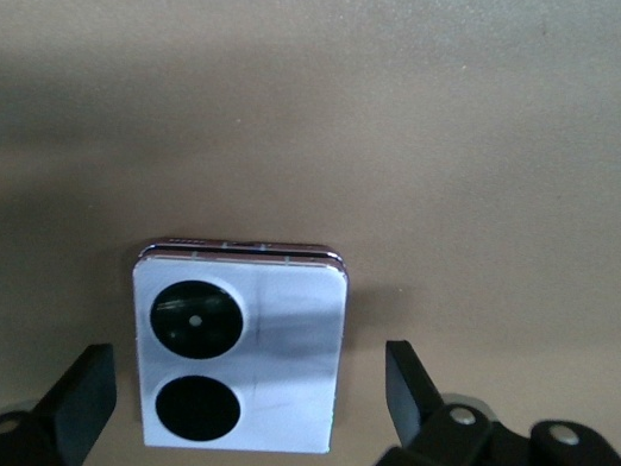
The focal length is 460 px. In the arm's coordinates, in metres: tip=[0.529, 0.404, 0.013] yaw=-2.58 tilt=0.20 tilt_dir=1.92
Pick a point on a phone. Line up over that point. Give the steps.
Phone: at (244, 365)
Spot straight below the gripper: (250, 350)
Offset right in the picture: about -0.002 m
Offset up in the picture: about -0.003 m
Picture right, in the arm's axes = (cos(yaw), sin(yaw)) = (cos(-2.58), sin(-2.58)) = (-0.846, -0.533)
Picture up, in the arm's axes = (-sin(yaw), cos(yaw)) = (0.533, -0.846)
Move = offset right * picture right + offset up * picture up = -0.002 * (-0.846, -0.533) + (-0.003) * (0.533, -0.846) = (0.000, 0.004) m
New position = tip + move = (0.529, 0.404) + (0.000, 0.004) = (0.529, 0.408) m
Length of the move = sqrt(0.000^2 + 0.004^2) = 0.004 m
Lined up already (within 0.02 m)? 0.004 < 0.02, so yes
